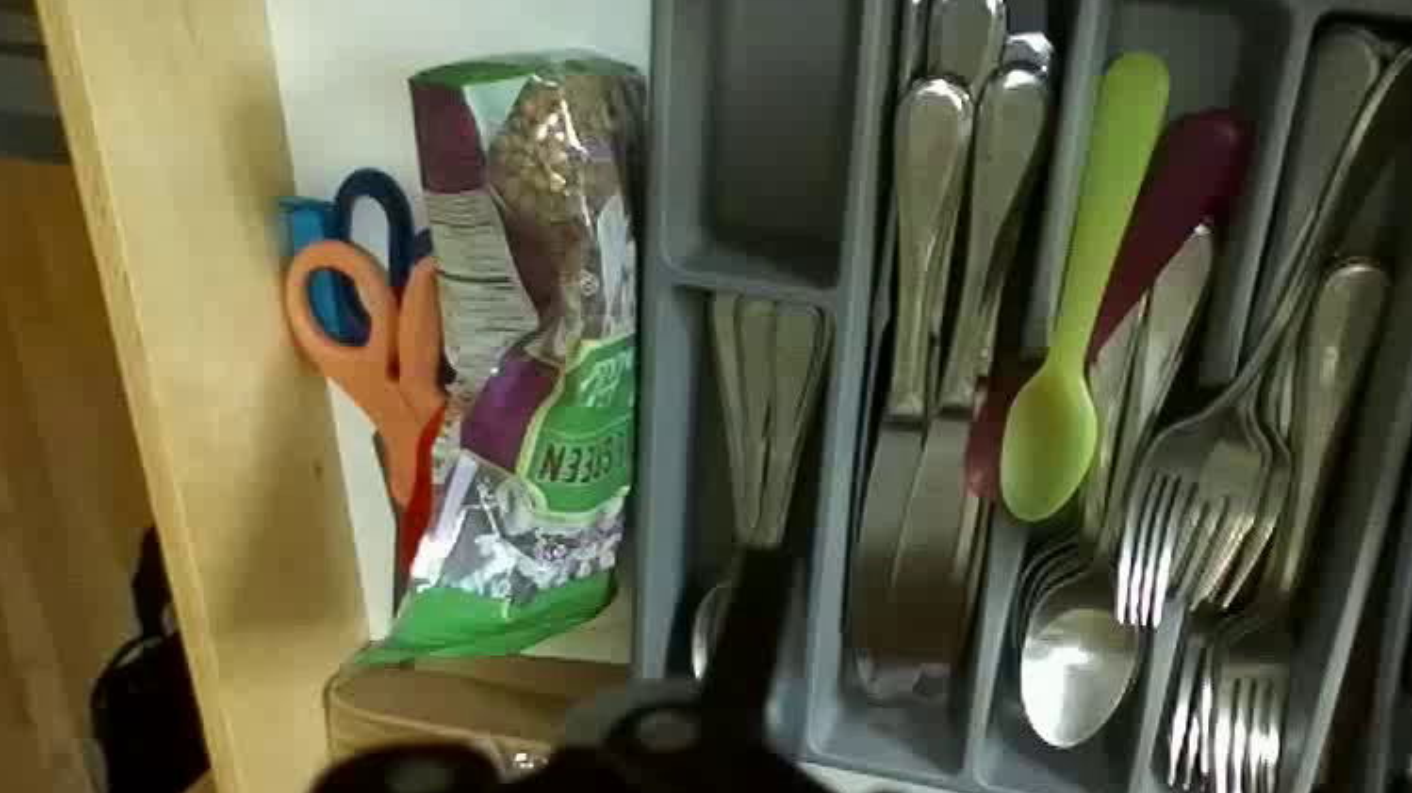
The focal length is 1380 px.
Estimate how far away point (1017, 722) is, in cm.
52.6
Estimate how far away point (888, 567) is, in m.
0.52
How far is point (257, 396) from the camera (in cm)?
51.8
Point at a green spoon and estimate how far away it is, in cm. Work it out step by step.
Pixel: (1052, 420)
Endpoints: (1032, 520), (1129, 53)
Span in pixels = √((1129 - 1032)² + (520 - 53)²) = 477 px
Real span ≈ 15.9 cm
Depth = focal length · real span / span in pixels = 1380 · 15.9 / 477 = 46.0 cm
